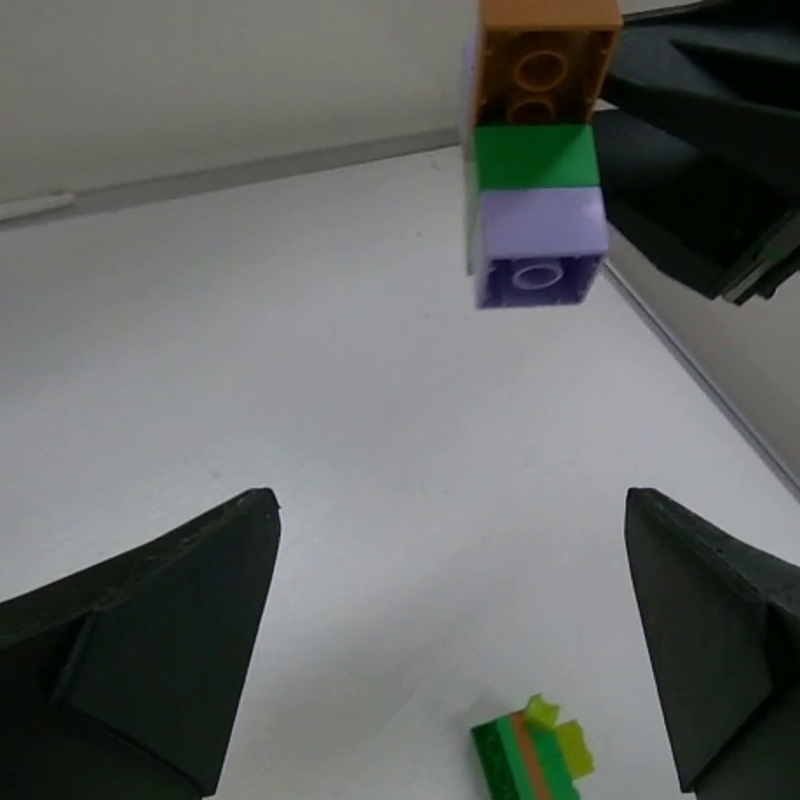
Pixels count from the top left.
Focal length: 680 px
(1) The green brick at x=535, y=155, relative to the gripper: left side or right side? Answer in JSON.
Solution: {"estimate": "right"}
(2) side-to-side offset of the purple brick at x=541, y=243 from fingertips
[metres] Answer in JSON. Positive means left.
Solution: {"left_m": -0.023}
(3) Quick one: fingertip distance to the orange brick at x=548, y=51 in metres? Answer in JSON.
Solution: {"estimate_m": 0.108}
(4) The purple brick at x=541, y=243 — how far ahead of the fingertips along the approach axis in metres? Answer in JSON.
Solution: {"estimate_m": 0.063}
(5) Along the approach vector, what's the offset from the TCP to the green brick at x=535, y=155 in metres? Answer in JSON.
Solution: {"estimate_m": 0.085}
